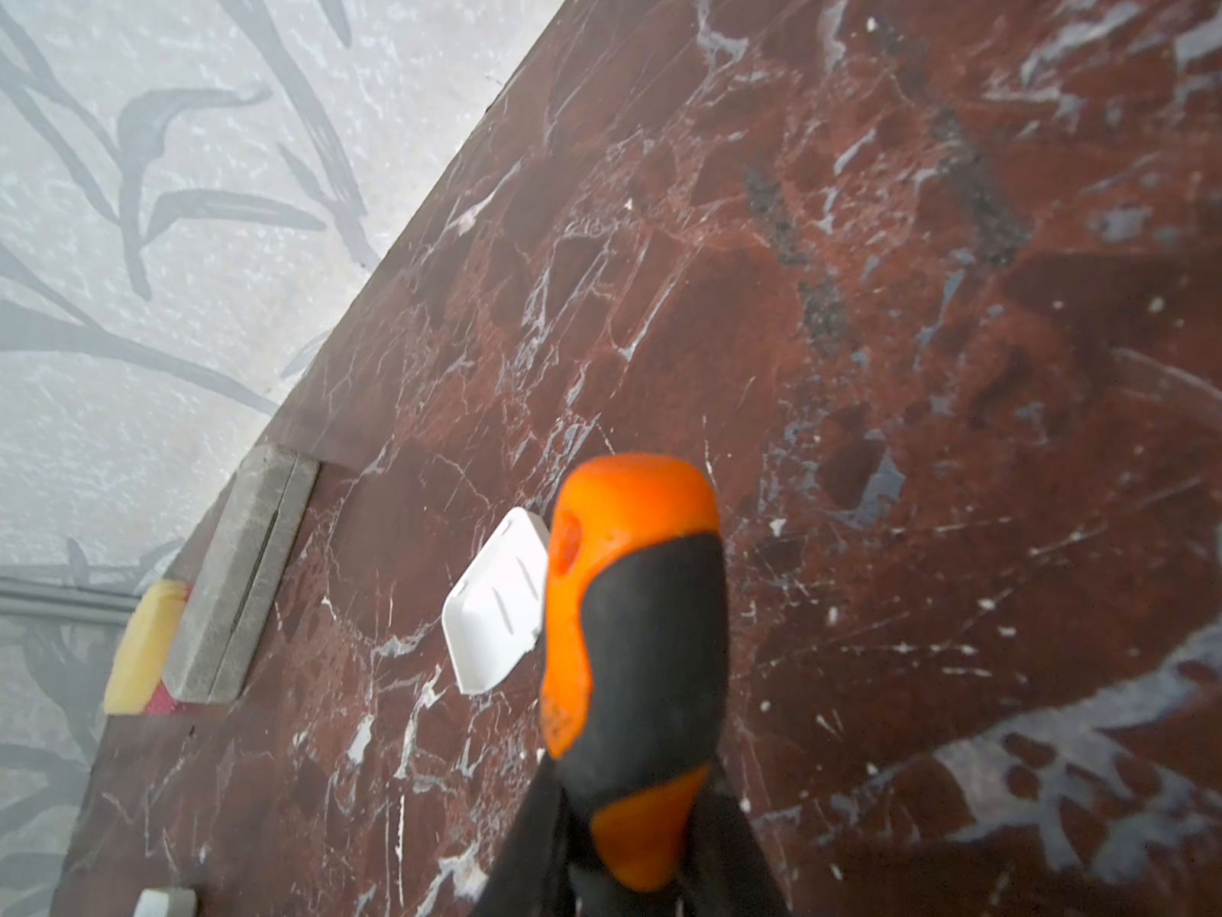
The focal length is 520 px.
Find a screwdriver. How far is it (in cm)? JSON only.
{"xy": [634, 689], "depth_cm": 5.8}
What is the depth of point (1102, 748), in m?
0.085
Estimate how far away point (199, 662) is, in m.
0.324
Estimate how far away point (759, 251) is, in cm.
17.0
